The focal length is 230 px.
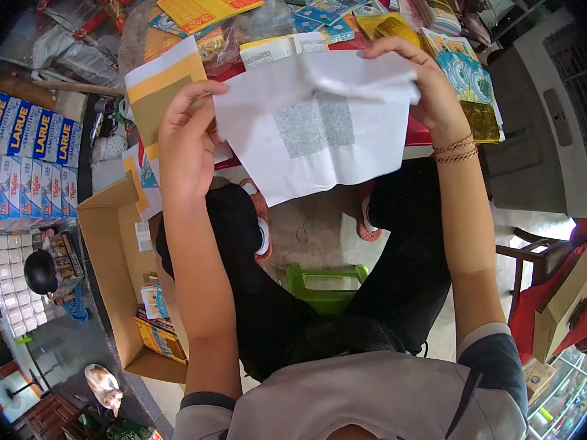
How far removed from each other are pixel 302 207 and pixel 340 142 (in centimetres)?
54.6

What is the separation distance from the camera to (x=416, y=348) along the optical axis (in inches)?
14.81

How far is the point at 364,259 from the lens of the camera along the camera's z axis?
77.8cm

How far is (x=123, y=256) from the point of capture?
30.49 inches

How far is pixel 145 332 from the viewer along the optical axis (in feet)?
2.40

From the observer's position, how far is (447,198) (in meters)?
0.24

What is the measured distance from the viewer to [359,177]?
0.26 metres

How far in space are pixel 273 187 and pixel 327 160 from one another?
0.07 metres

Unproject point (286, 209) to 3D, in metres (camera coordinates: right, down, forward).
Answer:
(-0.024, -0.036, 0.770)

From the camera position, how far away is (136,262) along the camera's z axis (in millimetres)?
863

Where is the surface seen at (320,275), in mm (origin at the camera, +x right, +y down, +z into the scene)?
(97, 199, 792)

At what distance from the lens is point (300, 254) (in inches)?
30.80

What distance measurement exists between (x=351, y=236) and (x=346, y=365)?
1.898ft

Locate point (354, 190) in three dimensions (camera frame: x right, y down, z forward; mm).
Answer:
(207, -101, 751)

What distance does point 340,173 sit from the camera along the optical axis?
0.26 meters
